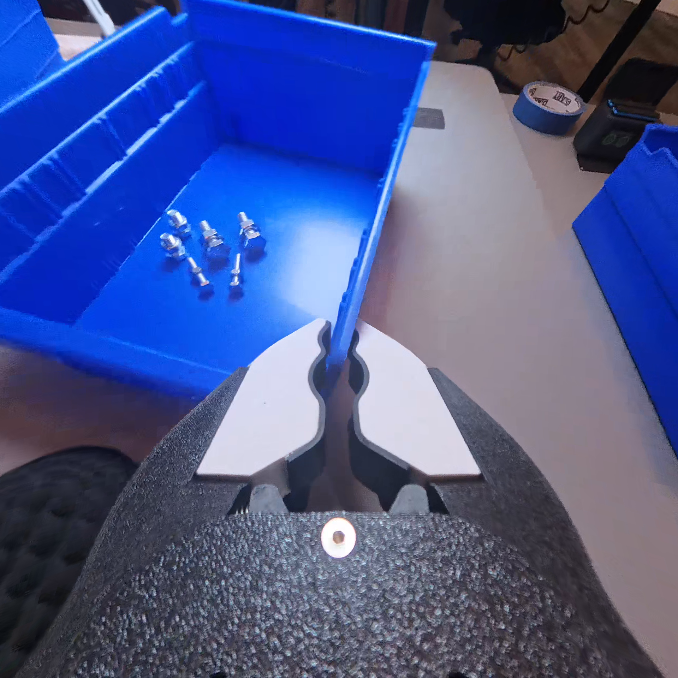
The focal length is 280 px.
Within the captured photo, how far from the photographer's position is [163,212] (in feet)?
0.832

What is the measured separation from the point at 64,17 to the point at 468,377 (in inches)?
99.99

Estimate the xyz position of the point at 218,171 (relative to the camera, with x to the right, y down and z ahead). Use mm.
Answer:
(-120, -167, 282)

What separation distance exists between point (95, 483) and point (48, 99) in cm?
21.9

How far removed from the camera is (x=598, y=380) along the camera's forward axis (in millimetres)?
219

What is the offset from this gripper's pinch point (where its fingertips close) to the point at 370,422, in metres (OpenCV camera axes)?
(0.009, 0.031, -0.068)

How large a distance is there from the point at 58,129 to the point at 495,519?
0.926ft

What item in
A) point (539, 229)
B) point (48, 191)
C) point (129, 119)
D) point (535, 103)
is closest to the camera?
point (48, 191)

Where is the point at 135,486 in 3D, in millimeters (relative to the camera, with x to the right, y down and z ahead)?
(-44, 32, 61)

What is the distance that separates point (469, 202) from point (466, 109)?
7.36 inches

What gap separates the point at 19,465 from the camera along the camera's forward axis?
168mm

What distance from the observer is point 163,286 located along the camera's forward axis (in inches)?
8.72

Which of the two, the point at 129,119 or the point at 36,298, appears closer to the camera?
the point at 36,298

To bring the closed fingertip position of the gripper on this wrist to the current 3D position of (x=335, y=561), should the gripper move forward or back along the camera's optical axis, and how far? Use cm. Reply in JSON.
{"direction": "back", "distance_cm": 9.7}

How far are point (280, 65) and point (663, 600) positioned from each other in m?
0.455

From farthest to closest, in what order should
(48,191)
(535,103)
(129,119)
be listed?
1. (535,103)
2. (129,119)
3. (48,191)

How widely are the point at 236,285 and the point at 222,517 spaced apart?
7.47 inches

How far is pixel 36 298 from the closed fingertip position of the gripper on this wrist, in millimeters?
192

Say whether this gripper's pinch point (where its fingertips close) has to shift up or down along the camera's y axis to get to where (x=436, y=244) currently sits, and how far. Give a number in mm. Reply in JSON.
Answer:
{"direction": "up", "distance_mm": 81}

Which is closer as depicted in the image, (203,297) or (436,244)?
(203,297)

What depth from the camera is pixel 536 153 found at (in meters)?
0.398

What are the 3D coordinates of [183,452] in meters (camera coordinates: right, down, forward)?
(-0.037, 0.027, 0.068)

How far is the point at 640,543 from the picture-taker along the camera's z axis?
0.172 meters

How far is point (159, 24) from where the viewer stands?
0.213m

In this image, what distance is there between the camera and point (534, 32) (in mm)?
1341

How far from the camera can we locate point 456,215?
0.950 feet

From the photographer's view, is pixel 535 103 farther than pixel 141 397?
Yes
